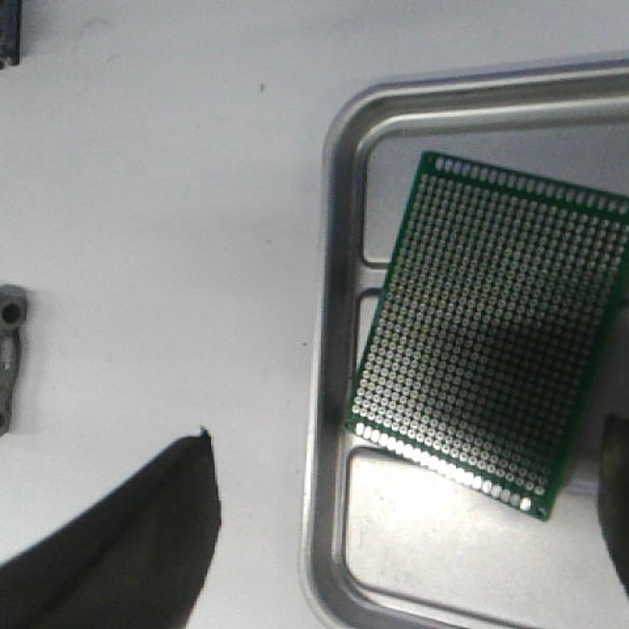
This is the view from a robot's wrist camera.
> How far forward until the jaws are level with the green circuit board at (511, 267)?
The axial distance from the jaws to the green circuit board at (511, 267) is 2.4 in.
> Which way should I jog the tool to line it up with the green circuit board at (511, 267), left or right?
In this image, the green circuit board at (511, 267) sits on the gripper's right.
> Compute the up-down displacement of the green circuit board at (511, 267) from the gripper's pointing axis in the end effector's frame.
In the eye-in-hand camera, the up/down gap between the gripper's aim and the green circuit board at (511, 267) is 0.8 in up.
